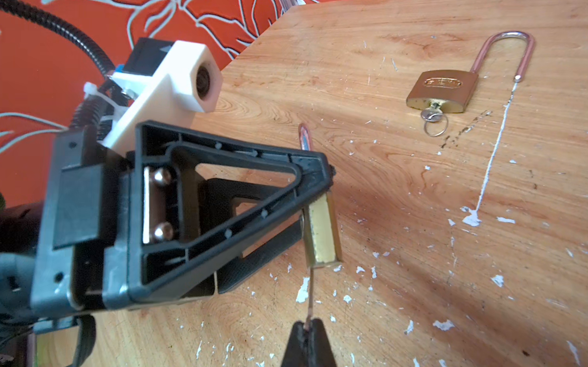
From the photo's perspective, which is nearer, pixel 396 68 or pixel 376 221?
pixel 376 221

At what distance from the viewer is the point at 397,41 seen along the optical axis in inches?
14.95

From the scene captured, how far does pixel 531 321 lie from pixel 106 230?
0.711 feet

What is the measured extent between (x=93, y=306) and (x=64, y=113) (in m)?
0.56

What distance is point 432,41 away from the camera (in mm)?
343

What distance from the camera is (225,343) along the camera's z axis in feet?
0.72

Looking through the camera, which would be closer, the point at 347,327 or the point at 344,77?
the point at 347,327

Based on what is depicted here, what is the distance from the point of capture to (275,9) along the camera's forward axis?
2.299 feet

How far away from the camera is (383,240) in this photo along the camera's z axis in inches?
8.38

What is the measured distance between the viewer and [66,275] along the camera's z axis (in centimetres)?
8.9

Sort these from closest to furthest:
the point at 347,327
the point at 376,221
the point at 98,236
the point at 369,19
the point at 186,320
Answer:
1. the point at 98,236
2. the point at 347,327
3. the point at 376,221
4. the point at 186,320
5. the point at 369,19

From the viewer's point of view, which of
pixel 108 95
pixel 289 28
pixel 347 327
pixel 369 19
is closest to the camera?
pixel 108 95

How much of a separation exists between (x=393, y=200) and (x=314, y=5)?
566mm

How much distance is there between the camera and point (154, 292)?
0.09m

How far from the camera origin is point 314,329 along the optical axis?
3.36 inches

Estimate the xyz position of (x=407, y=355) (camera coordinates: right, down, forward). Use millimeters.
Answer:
(71, 101, 163)

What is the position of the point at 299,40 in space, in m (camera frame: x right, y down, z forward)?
(0.013, -0.268, 0.528)

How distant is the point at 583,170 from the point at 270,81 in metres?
0.42

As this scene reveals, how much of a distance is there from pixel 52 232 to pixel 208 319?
0.18m

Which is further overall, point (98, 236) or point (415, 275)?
point (415, 275)

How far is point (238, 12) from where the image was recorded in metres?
0.64

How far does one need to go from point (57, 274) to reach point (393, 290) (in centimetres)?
18.3

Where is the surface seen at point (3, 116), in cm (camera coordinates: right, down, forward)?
(-47.2, -10.2, 45.8)
